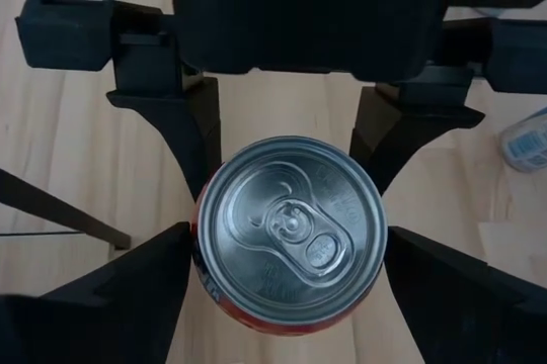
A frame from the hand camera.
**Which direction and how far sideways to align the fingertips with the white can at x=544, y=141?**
9.7 in right

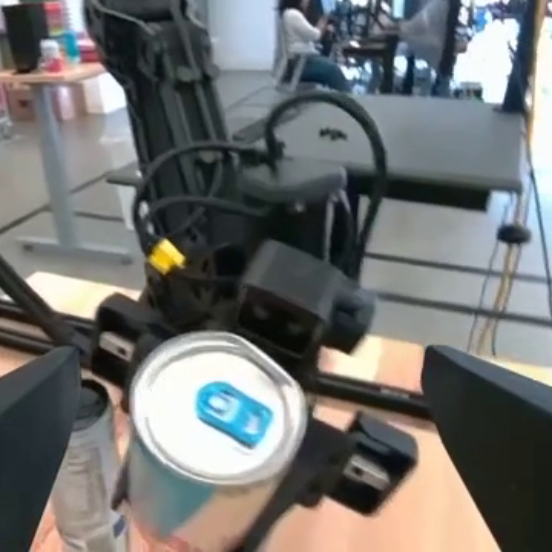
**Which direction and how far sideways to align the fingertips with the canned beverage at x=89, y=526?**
4.0 in left

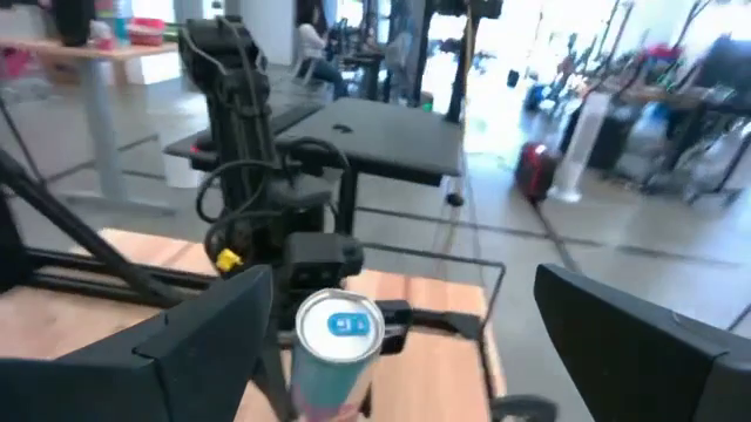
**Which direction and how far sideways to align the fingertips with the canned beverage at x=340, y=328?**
1.1 in left

